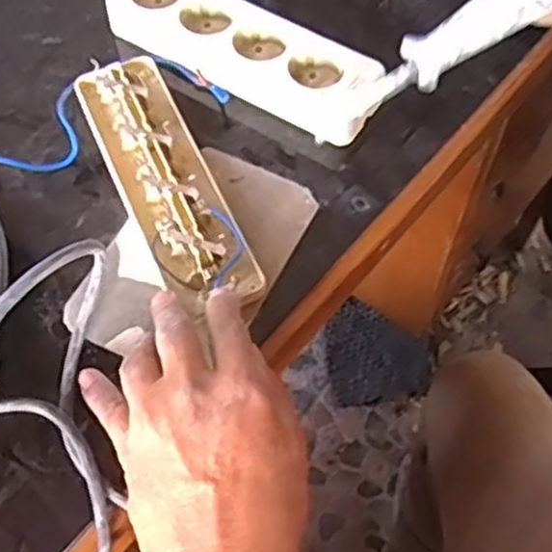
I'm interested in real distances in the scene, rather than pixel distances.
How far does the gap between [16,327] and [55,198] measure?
0.302ft

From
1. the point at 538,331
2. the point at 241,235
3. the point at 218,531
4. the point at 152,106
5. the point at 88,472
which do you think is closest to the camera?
the point at 218,531

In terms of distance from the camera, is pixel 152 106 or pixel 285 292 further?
pixel 152 106

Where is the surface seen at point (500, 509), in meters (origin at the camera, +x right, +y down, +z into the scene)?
(0.185, 0.192, 0.634)

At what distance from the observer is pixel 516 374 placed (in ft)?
2.401

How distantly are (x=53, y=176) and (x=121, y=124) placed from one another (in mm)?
55

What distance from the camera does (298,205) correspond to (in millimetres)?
487

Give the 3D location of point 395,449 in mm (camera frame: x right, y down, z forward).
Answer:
(183, 265, 1177)

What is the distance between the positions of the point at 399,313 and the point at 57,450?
571 millimetres

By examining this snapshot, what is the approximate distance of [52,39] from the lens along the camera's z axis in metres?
0.558

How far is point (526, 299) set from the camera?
129.9 cm

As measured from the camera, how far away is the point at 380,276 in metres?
0.870

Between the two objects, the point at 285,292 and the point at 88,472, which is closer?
the point at 88,472

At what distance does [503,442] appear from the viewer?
2.198 feet

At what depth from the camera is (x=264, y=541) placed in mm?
341

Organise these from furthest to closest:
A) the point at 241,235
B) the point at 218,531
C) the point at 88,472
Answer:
the point at 241,235, the point at 88,472, the point at 218,531

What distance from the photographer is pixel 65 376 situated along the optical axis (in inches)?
16.65

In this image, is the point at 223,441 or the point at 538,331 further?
the point at 538,331

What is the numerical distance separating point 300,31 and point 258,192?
0.122 metres

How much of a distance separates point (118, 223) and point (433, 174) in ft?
0.688

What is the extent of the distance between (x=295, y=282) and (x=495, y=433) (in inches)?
12.20

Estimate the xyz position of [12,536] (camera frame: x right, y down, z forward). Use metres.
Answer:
(-0.133, 0.131, 0.395)

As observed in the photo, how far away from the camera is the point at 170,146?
19.35 inches
